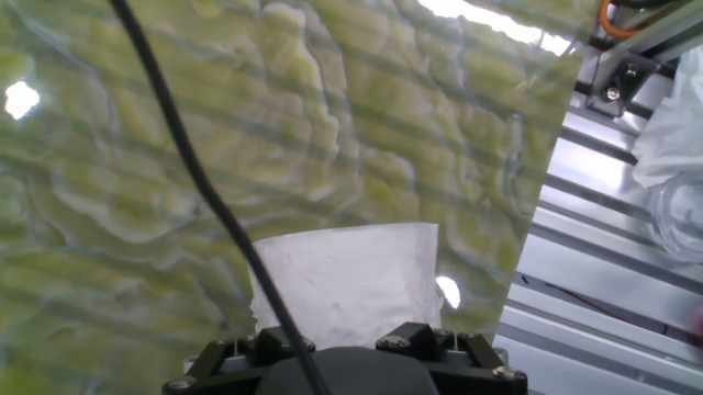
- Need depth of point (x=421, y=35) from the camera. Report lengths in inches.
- 14.8 in
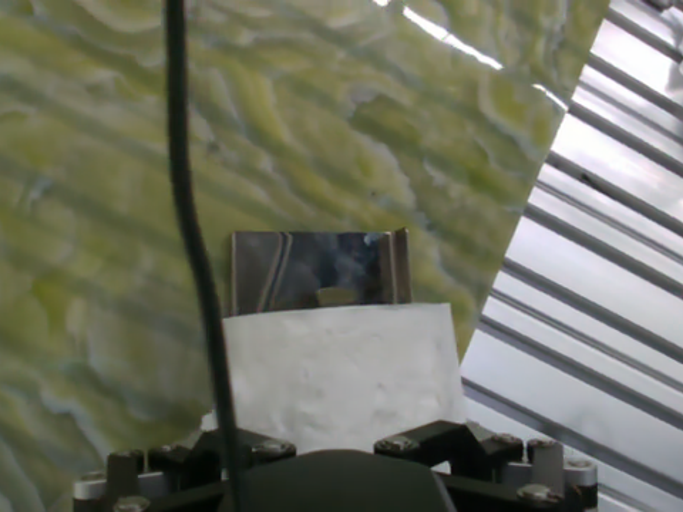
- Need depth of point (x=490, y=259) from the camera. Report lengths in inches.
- 15.6 in
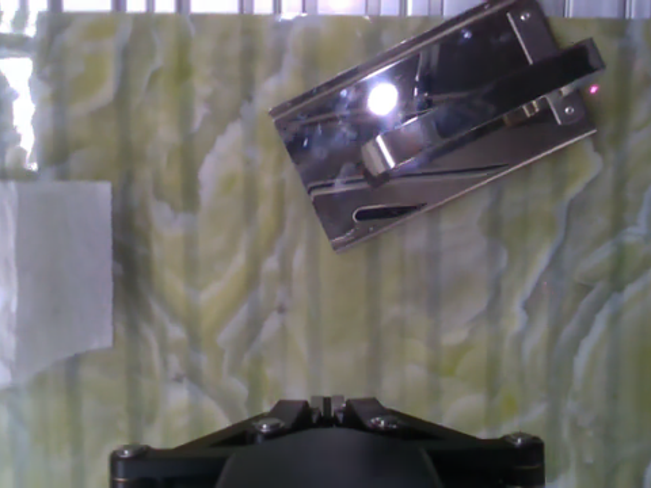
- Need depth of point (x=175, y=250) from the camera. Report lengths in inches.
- 15.7 in
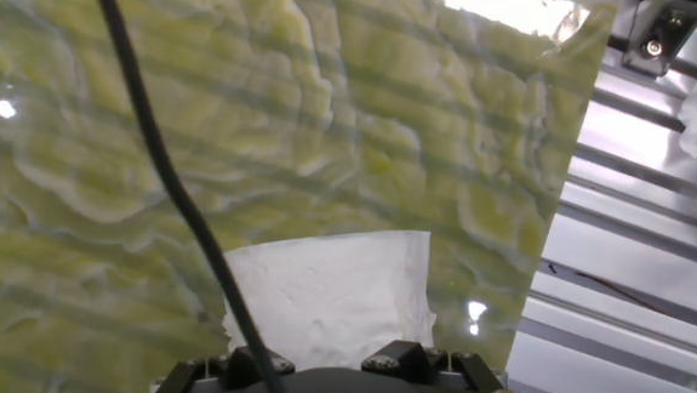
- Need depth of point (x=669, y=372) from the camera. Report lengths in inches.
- 14.1 in
